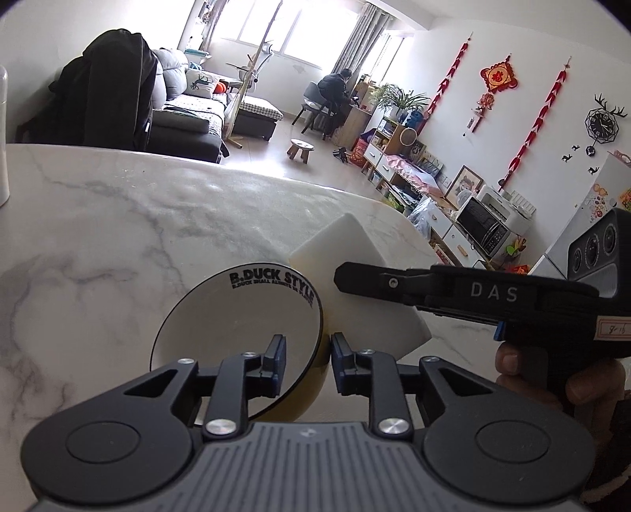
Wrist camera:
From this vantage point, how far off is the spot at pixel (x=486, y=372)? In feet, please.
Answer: 1.1 ft.
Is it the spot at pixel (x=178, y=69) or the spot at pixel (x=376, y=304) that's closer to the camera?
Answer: The spot at pixel (x=376, y=304).
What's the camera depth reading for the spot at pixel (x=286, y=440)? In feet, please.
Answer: 0.2 ft.
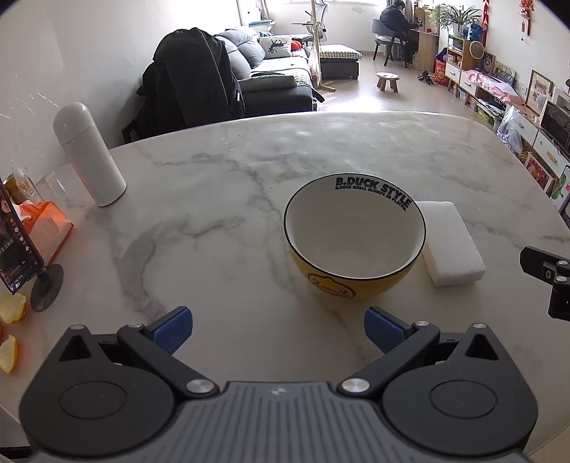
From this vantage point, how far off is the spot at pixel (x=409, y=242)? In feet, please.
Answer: 0.7 ft.
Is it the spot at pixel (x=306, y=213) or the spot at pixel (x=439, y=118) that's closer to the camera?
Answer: The spot at pixel (x=306, y=213).
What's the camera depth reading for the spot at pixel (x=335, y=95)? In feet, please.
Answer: 7.6 ft.
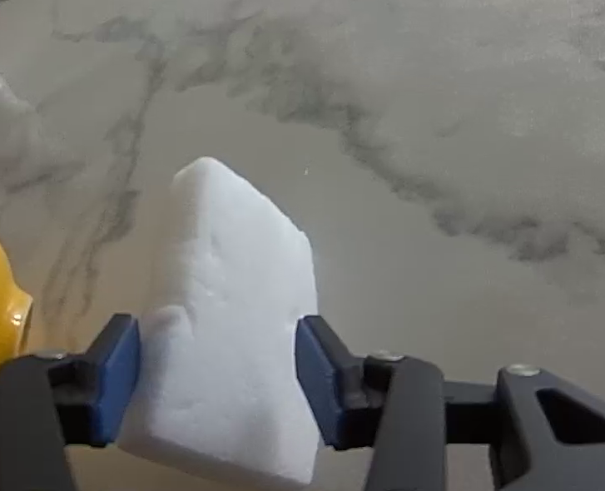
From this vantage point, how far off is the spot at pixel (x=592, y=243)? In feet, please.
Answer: 0.6 ft.
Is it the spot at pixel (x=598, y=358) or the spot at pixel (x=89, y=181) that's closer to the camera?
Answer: The spot at pixel (x=598, y=358).
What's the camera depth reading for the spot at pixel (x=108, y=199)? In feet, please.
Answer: 1.0 ft.
